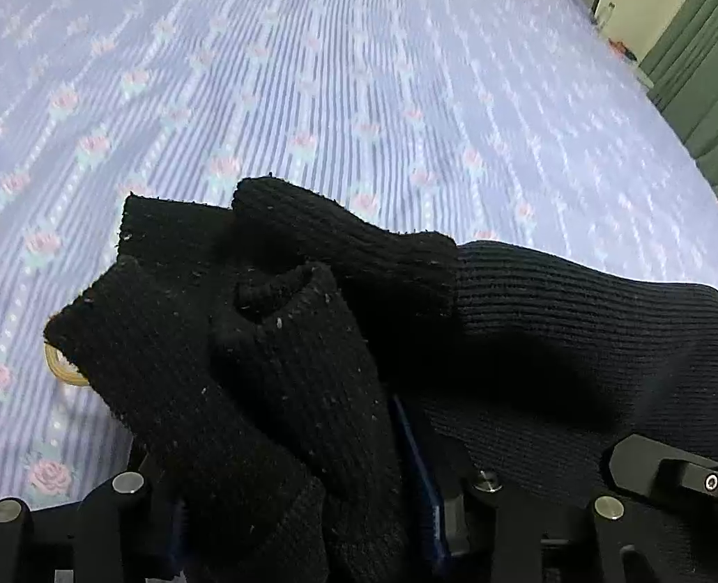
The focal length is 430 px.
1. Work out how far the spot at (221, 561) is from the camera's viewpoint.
7.6 centimetres
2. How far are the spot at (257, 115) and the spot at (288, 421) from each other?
28.9 centimetres
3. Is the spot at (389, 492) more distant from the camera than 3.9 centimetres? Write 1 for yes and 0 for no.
1
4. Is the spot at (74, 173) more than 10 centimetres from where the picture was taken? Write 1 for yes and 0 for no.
1
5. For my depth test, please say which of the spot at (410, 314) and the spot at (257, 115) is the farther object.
The spot at (257, 115)
